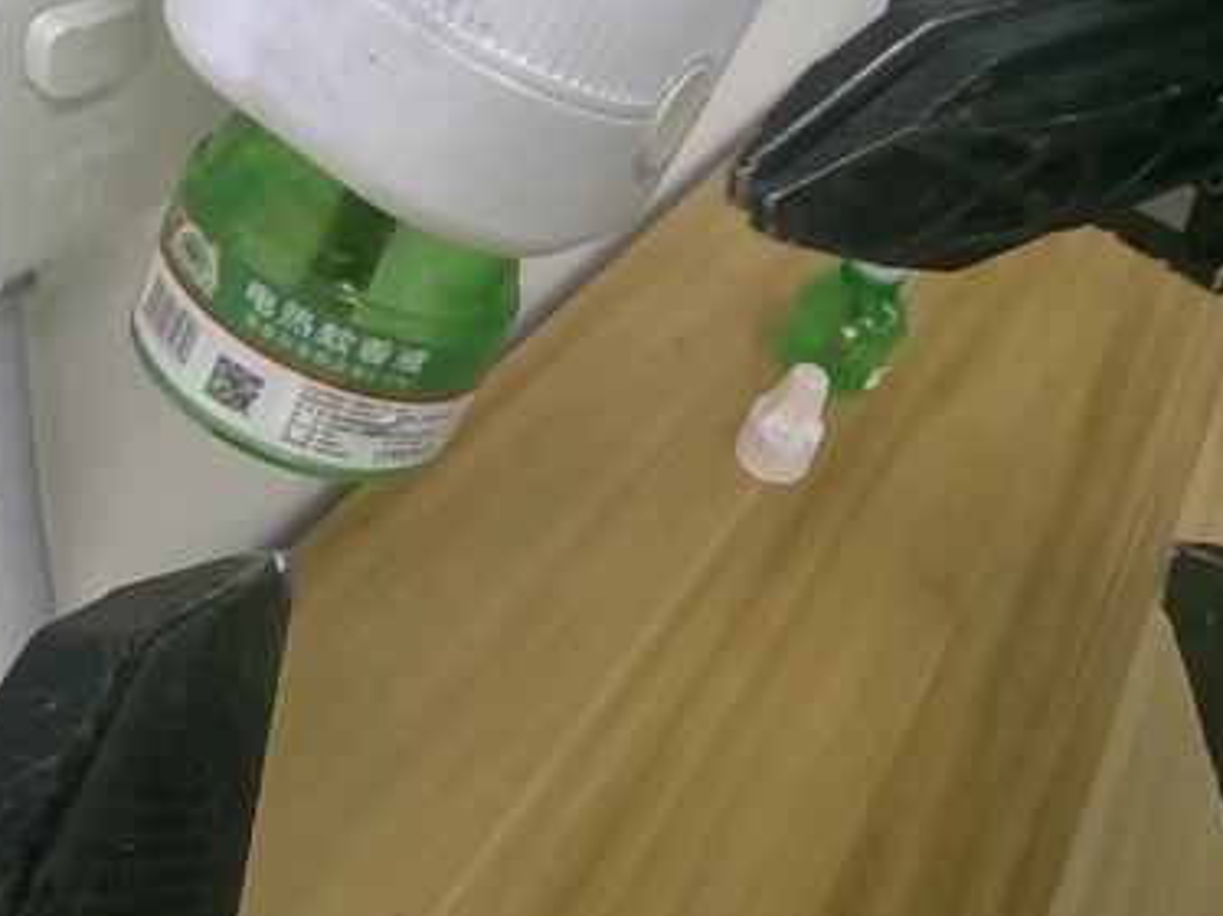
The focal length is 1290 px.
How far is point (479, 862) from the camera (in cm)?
33.0
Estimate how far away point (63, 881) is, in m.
0.06
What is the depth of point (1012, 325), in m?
0.54
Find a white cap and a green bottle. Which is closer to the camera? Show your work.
White cap: pixel (779, 436), depth ≈ 43.6 cm
Green bottle: pixel (315, 328), depth ≈ 15.8 cm
Compare the depths: 15.8 < 43.6
Closer to the camera: green bottle
